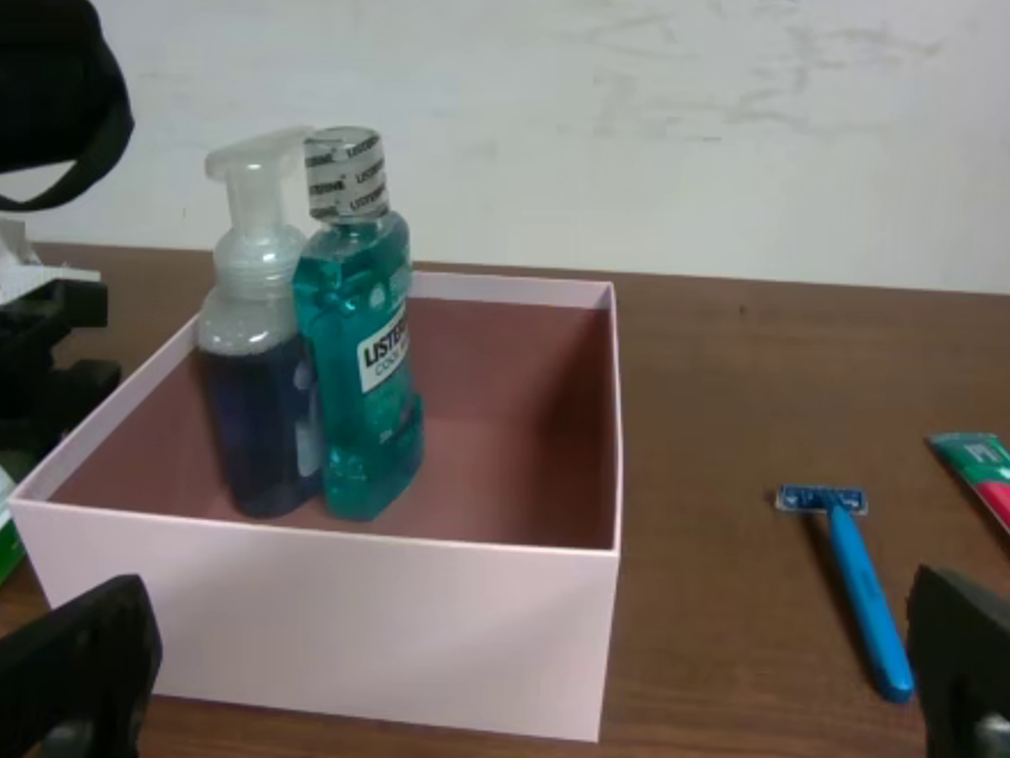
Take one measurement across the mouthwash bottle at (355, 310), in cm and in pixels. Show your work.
Physical span ≈ 17.9 cm
Edges: (341, 130), (372, 518)
Apparent span = √((372 − 341)² + (518 − 130)²) = 389 px
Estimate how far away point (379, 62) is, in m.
0.57
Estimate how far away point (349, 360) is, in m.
0.31
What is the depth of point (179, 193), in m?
0.64
